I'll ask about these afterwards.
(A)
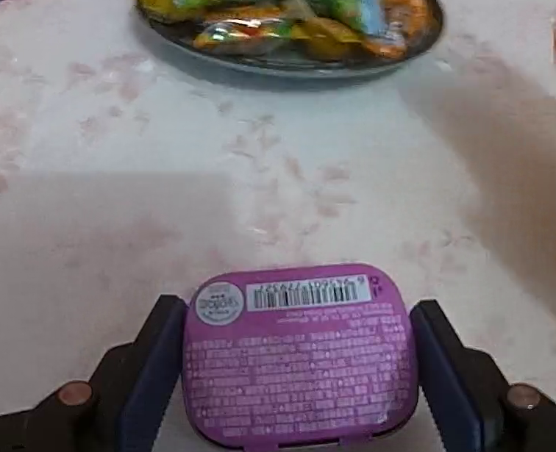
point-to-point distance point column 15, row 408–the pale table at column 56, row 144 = 11.0 cm.
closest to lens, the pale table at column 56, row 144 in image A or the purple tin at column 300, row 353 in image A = The purple tin.
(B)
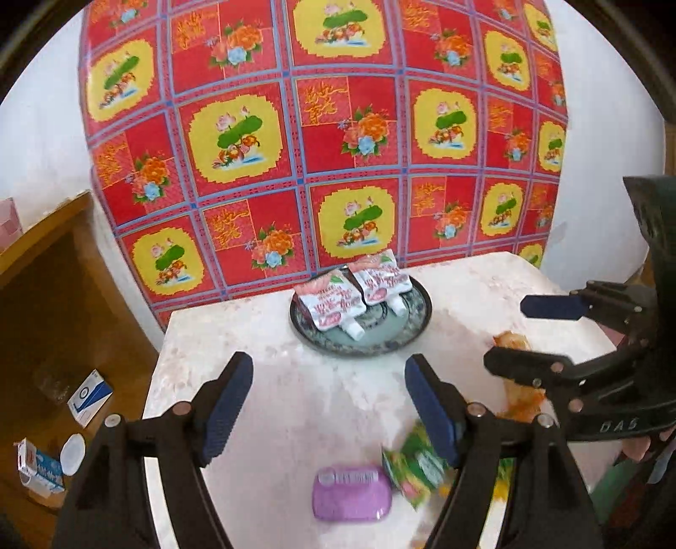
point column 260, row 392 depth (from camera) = 24.2 cm.
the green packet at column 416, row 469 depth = 13.8 cm.
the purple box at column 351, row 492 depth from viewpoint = 14.3 cm.
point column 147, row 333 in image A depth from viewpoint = 10.1 cm.
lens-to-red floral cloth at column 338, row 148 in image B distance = 29.5 cm.
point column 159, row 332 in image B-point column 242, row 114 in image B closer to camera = Point column 242, row 114 in image B.
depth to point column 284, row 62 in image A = 18.4 cm.
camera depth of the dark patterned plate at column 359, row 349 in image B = 26.8 cm.
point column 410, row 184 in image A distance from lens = 17.3 cm.
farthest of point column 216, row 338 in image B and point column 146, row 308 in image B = Point column 146, row 308 in image B.
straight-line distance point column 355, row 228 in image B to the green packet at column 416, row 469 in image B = 31.3 cm.
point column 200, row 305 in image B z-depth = 38.9 cm.
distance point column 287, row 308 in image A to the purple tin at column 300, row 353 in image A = 1.2 cm.
